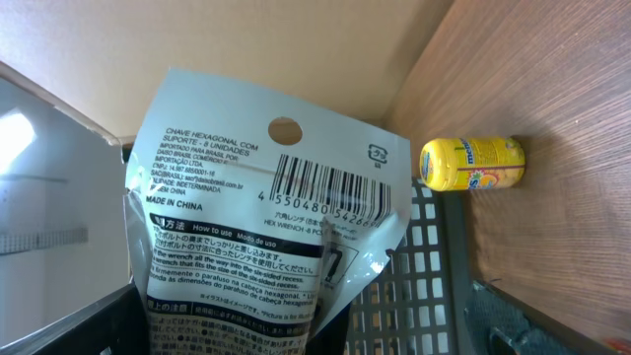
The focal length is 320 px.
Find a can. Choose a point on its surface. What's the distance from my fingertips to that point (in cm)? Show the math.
Where the fingertips would meet: at (311, 294), depth ≈ 9.5 cm
Can: at (476, 163), depth ≈ 32.1 cm
Forward = object depth - fingertip depth = 32.1 - 9.5 = 22.6 cm
Right of the fingertips ≈ 16.6 cm
Down from the fingertips ≈ -4.8 cm
Total distance = √(forward² + right² + down²) = √(22.6² + 16.6² + (-4.8)²) = 28.4 cm
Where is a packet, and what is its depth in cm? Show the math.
Position in the image: (266, 220)
Edge pixels: (125, 210), (408, 217)
Size in pixels = √((408 - 125)² + (217 - 210)²) = 283 px
Physical size ≈ 7.4 cm
Distance from the camera = focal length · physical size / size in pixels = 320 · 7.4 / 283 = 8.4 cm
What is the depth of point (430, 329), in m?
0.43
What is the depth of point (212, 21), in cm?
50.4
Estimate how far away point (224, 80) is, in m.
0.09
